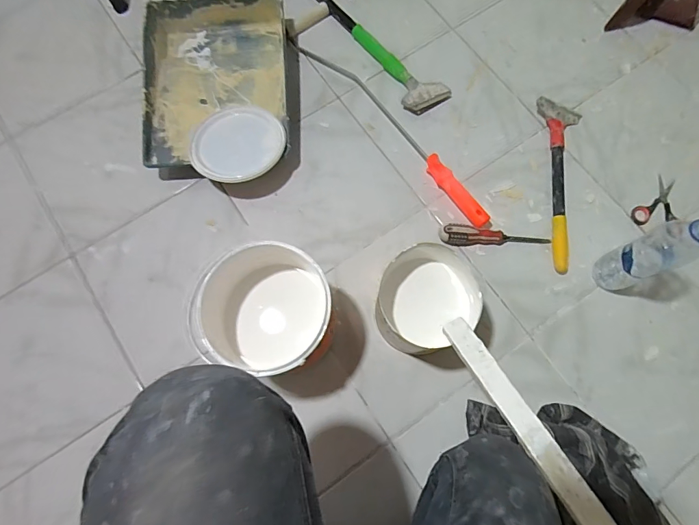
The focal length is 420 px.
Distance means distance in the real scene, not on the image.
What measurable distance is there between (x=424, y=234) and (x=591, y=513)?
0.493 metres

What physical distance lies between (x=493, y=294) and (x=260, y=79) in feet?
2.096

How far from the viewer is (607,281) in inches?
28.93

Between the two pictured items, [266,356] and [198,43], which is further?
[198,43]

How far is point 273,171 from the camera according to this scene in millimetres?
833

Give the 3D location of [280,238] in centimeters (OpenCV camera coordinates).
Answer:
(-13.3, -4.7, 80.9)

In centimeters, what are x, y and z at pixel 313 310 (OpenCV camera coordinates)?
(-6.3, 8.5, 73.0)

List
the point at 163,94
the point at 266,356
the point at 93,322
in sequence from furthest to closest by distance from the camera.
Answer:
1. the point at 163,94
2. the point at 93,322
3. the point at 266,356

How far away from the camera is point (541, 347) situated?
2.353 feet

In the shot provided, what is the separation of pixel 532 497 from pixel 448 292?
0.298 m

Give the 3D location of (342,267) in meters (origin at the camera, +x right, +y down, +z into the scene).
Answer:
(-0.012, 0.010, 0.776)

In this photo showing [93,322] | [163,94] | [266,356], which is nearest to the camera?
[266,356]

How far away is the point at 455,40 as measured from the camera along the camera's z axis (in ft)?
2.987

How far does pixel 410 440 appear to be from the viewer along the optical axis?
0.696 m

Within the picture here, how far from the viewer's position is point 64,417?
701 millimetres

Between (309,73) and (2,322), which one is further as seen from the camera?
(309,73)

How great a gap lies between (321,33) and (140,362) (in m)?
0.773

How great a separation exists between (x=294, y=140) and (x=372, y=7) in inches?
14.80

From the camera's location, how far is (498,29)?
0.916 meters

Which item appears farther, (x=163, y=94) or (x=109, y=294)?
(x=163, y=94)

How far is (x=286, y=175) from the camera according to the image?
0.831 meters

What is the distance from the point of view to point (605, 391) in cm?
69.6

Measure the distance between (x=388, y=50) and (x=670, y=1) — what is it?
62.1cm
